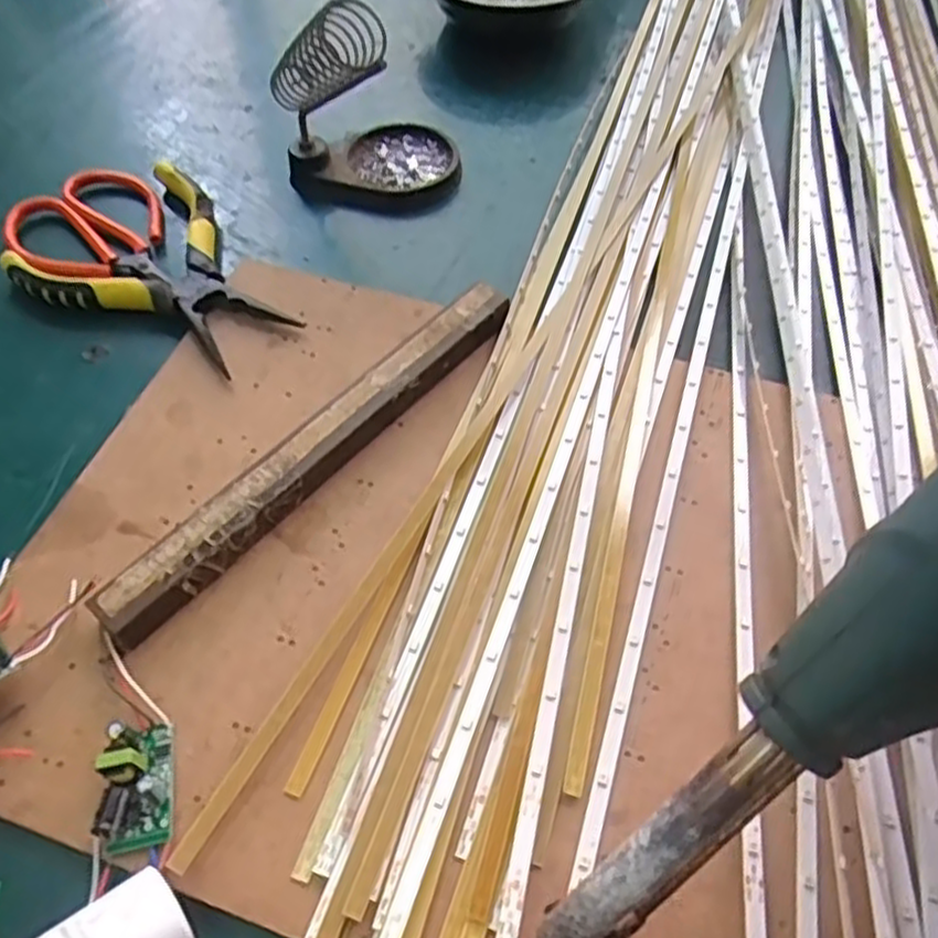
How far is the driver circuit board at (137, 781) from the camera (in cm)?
24.8
